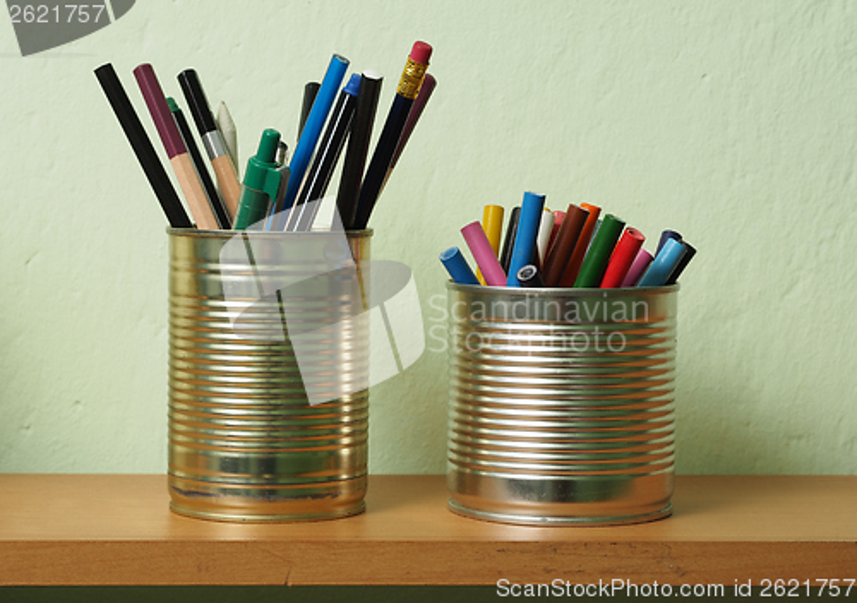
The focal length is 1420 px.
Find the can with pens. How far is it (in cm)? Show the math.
Location: (268, 376)
Edges: (268, 235), (268, 519)
Size in pixels = 519 - 235 = 284 px
True size ≈ 10.6 cm
Depth = focal length × true size / size in pixels = 1420 × 10.6 / 284 = 53.0 cm
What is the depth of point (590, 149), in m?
0.634
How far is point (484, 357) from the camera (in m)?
0.538
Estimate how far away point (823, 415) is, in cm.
64.5
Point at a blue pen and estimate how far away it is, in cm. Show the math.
Location: (309, 137)
Edges: (275, 228), (341, 57)
Size in pixels = √((341 - 275)² + (228 - 57)²) = 183 px
True size ≈ 7.0 cm
Depth = focal length × true size / size in pixels = 1420 × 7.0 / 183 = 54.3 cm
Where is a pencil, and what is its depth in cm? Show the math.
Location: (143, 148)
Edges: (101, 65), (182, 226)
Size in pixels = √((182 - 101)² + (226 - 65)²) = 180 px
True size ≈ 6.7 cm
Depth = focal length × true size / size in pixels = 1420 × 6.7 / 180 = 52.9 cm
